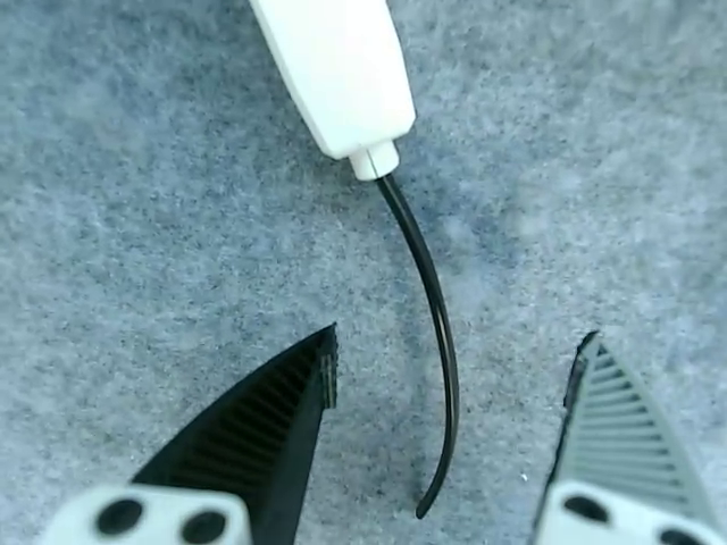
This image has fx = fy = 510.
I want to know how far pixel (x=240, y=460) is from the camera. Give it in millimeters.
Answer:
89 millimeters
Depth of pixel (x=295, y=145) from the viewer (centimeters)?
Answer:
12.6 centimeters
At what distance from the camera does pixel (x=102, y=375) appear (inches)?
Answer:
6.4 inches
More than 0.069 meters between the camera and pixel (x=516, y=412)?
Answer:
yes
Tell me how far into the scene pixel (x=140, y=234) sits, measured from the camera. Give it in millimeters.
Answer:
139 millimeters
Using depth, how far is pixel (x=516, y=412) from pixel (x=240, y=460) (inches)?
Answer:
3.9 inches
